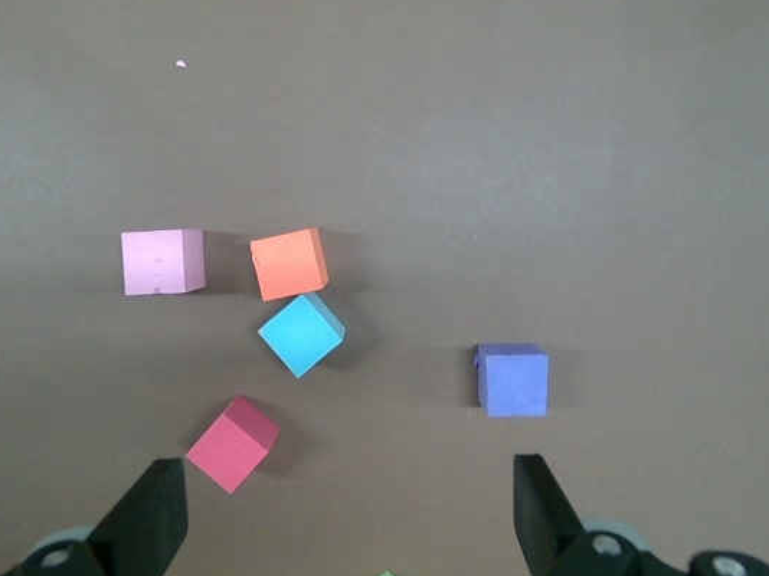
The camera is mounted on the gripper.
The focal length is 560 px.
What does the purple block located at (162, 261) measure across? Use a full sentence.
=> A gripper closing on the purple block located at (162, 261) needs an opening of about 76 mm.
I'd like the distance from the camera to the reddish-pink cube located at (235, 444). Use a full sentence.
=> Looking through the camera, the reddish-pink cube located at (235, 444) is about 551 mm away.
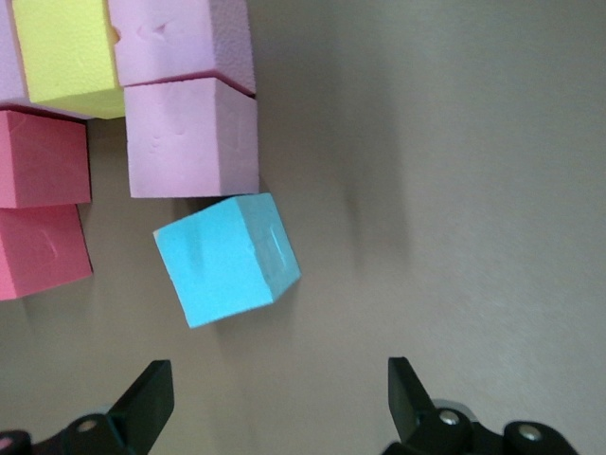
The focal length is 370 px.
What does the light blue block located at (230, 261) measure across? Use a full sentence.
=> A gripper closing on the light blue block located at (230, 261) needs an opening of about 76 mm.
I'd like the distance from the camera to the red block located at (43, 248). Use a full sentence.
=> Looking through the camera, the red block located at (43, 248) is about 255 mm away.
